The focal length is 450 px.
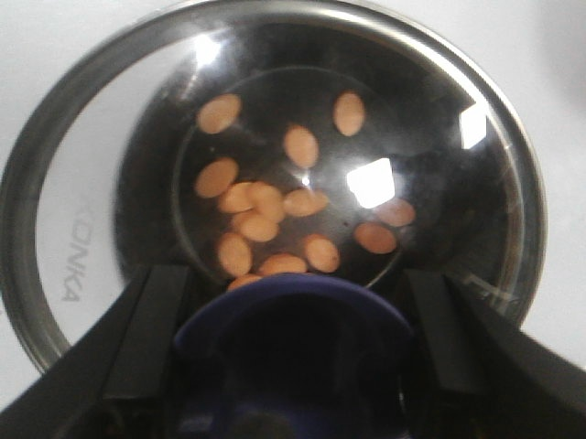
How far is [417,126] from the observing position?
0.24m

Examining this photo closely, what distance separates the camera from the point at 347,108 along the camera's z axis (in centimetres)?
26.3

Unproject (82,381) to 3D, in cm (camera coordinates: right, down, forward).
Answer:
(-3.3, 2.9, 7.1)

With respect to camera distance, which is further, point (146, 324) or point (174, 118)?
point (174, 118)

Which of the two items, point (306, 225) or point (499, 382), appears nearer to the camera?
point (499, 382)

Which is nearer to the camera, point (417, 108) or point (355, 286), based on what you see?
point (355, 286)

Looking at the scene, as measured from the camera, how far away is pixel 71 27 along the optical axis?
0.803 ft

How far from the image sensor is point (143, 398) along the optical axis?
0.237ft

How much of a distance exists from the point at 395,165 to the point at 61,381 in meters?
0.22

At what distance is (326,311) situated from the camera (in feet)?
0.29

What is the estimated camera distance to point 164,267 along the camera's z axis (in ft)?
0.34

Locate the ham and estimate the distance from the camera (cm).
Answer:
[265,206], 26.3 cm

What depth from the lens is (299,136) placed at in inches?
10.38

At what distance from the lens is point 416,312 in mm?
95

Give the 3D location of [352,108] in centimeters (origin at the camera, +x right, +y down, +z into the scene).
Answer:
(3.5, -5.3, 26.3)

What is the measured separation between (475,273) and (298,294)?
15.9cm

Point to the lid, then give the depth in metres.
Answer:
[82, 184], 0.253 metres

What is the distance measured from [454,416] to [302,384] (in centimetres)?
3.0

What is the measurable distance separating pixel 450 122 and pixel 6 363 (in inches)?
11.04
